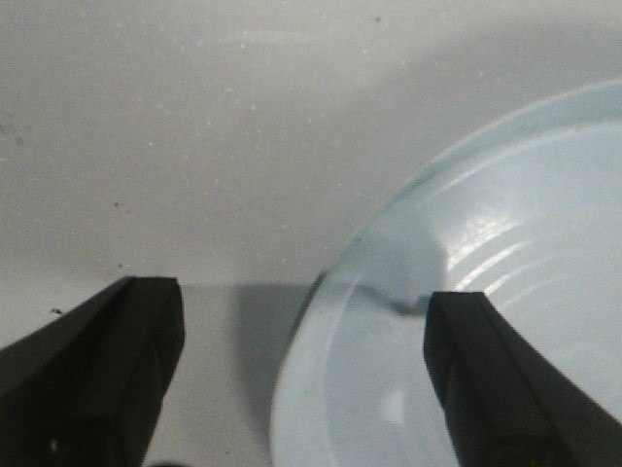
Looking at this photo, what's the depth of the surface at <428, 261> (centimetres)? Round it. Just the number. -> 13
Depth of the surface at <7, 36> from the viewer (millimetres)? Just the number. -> 112
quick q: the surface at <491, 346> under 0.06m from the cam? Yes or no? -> No.
